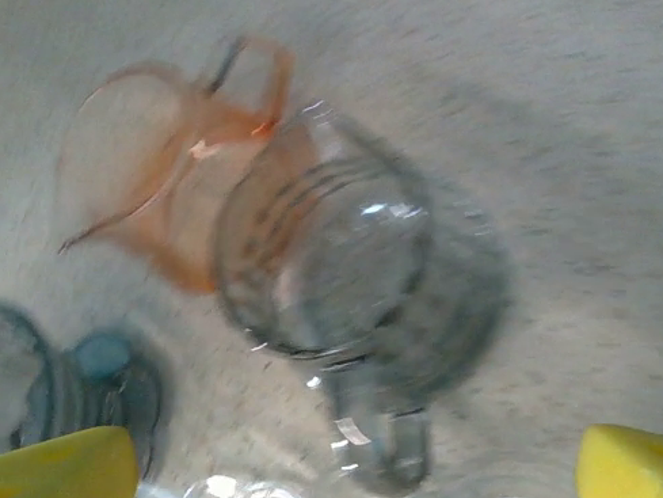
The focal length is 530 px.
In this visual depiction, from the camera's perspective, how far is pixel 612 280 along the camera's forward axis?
220 mm

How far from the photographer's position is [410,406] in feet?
0.784

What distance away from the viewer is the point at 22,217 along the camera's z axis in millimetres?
376

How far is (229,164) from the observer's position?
316mm

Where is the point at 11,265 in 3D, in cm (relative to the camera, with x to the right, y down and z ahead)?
(-22.0, 1.1, 36.8)

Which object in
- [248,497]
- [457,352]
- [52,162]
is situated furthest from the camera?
[52,162]

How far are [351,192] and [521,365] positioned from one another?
0.384 feet

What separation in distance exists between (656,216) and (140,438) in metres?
0.277

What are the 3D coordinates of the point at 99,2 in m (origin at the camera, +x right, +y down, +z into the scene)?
(-0.177, -0.188, 0.408)

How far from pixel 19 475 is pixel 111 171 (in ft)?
1.016

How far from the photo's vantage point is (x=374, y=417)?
0.243 meters

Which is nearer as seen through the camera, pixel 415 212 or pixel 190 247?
pixel 415 212

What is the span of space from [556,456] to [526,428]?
0.050 feet

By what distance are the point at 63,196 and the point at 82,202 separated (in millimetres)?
20

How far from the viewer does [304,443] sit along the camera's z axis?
25.4 cm

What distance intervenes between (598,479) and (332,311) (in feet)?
0.613

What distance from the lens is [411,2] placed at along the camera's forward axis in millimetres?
297

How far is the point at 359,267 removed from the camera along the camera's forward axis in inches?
10.49

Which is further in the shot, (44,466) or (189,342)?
(189,342)

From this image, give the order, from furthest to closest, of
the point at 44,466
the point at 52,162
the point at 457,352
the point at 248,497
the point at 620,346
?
the point at 52,162
the point at 248,497
the point at 457,352
the point at 620,346
the point at 44,466

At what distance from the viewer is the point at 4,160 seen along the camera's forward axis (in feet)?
1.318

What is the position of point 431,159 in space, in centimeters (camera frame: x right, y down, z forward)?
(5.1, -4.5, 26.7)

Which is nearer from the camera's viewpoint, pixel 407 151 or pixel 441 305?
pixel 441 305
